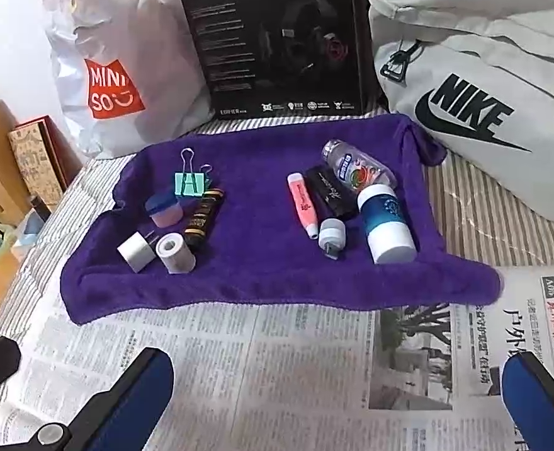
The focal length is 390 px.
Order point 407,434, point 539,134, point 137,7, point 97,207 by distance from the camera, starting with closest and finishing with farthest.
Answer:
point 407,434 < point 539,134 < point 137,7 < point 97,207

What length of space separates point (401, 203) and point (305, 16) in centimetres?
24.5

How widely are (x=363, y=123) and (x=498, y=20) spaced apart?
189 mm

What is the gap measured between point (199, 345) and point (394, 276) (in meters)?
0.172

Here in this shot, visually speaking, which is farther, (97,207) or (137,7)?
(97,207)

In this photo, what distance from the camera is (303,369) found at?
0.917ft

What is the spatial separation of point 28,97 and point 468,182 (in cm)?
90.7

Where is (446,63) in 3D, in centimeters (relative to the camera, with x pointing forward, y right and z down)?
(34.8, 16.9, -17.1)

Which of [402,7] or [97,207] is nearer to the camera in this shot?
[402,7]

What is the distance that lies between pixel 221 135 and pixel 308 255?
0.661ft

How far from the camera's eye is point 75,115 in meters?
0.513

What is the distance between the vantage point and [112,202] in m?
0.486

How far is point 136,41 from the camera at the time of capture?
40.6 centimetres

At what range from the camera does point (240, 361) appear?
29.5cm

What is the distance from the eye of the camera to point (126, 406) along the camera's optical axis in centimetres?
8.4

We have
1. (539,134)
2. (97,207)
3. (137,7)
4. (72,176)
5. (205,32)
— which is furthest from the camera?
(72,176)

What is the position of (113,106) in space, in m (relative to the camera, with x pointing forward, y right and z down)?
(0.461, -0.219, -0.154)

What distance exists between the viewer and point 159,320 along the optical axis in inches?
13.41

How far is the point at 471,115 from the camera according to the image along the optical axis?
13.02 inches

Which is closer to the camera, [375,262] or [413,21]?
[375,262]

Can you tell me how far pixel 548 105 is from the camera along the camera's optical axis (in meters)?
0.256

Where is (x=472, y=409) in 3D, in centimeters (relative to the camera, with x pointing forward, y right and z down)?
(22.2, 13.2, 12.8)
